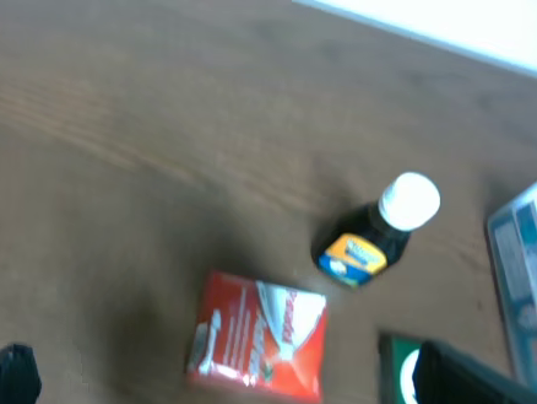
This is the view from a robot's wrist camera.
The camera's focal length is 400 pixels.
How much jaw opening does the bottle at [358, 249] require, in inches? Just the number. 1.7
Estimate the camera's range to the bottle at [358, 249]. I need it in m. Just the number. 0.279
